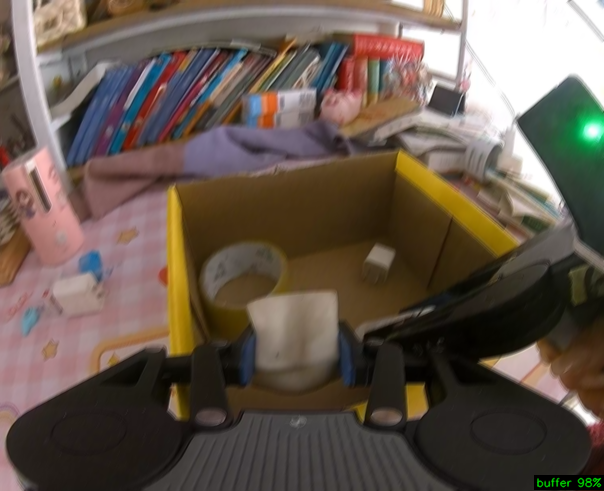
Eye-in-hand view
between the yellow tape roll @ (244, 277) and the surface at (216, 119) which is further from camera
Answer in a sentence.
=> The surface at (216, 119) is the more distant one.
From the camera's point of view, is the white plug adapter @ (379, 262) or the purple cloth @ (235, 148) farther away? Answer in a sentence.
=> The purple cloth is the farther one.
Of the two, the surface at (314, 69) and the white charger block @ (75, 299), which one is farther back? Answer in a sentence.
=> It's the surface at (314, 69).
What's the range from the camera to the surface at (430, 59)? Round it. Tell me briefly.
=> Roughly 27 inches.
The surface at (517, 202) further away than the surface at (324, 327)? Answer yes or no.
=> Yes.
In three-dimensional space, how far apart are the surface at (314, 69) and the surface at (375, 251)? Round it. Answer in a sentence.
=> The distance is about 19 inches.
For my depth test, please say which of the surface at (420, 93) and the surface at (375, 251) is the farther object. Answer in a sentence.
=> The surface at (420, 93) lies farther out.
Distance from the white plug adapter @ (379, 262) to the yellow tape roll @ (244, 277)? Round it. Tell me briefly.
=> About 6 inches, straight-line.
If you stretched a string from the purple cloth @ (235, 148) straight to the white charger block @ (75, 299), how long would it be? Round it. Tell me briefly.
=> About 15 inches apart.
